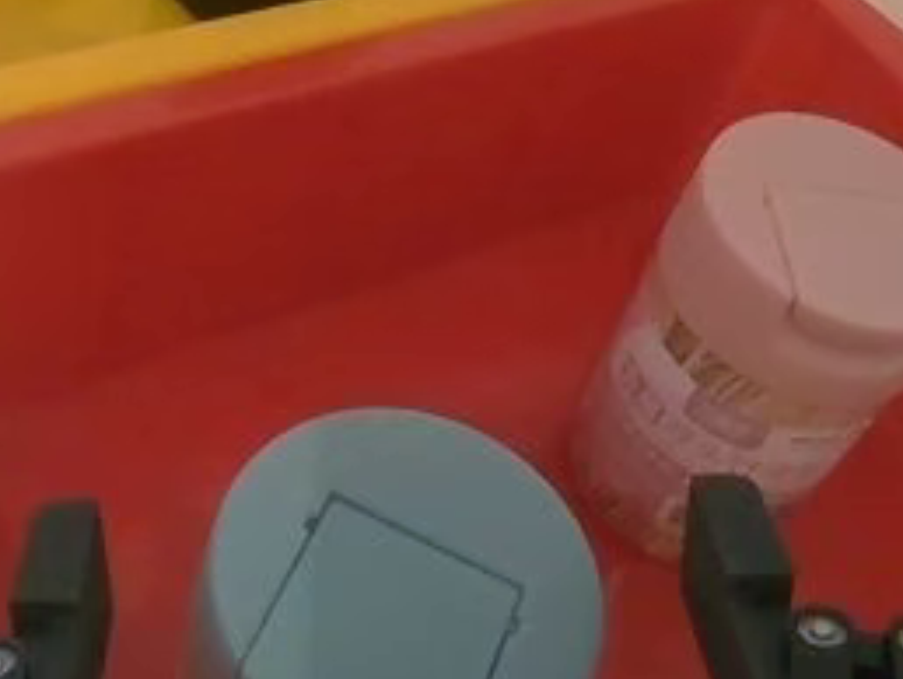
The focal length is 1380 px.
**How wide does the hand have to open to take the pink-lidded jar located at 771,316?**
4.6cm, roughly.

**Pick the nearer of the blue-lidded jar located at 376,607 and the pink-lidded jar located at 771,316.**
The blue-lidded jar sits closer.

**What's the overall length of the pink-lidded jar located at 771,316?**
That's around 8.5cm.

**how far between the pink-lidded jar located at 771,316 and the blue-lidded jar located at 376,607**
About 8.8cm.

